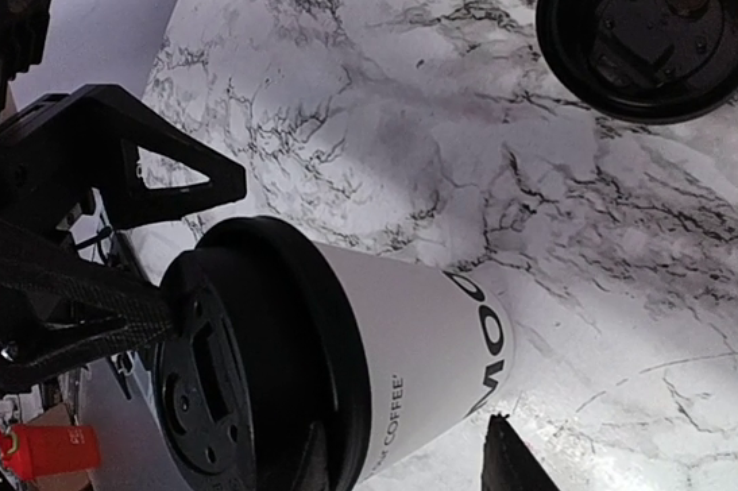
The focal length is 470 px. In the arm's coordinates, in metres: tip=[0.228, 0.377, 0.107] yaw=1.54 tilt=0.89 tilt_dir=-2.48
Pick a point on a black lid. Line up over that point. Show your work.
Black lid: at (652, 7)
Going straight down, the gripper lands at: (559, 374)
Gap right in the image ≈ 0.057 m
Gap up in the image ≈ 0.141 m
Image right, in the arm's axes = (cos(yaw), sin(yaw)) = (cos(1.54), sin(1.54)) = (0.031, 1.000)
Image up, in the arm's axes = (-sin(yaw), cos(yaw)) = (-1.000, 0.031)
Move = gap right × image right + gap up × image up = 0.057 × (0.031, 1.000) + 0.141 × (-1.000, 0.031) = (-0.139, 0.061) m
Goal = tip + move = (0.228, 0.377) + (-0.139, 0.061) = (0.089, 0.438) m
Length of the move = √((-0.139)² + 0.061²) = 0.152 m
Lined up to begin with (within 0.02 m)? 0.152 ≥ 0.02, so no
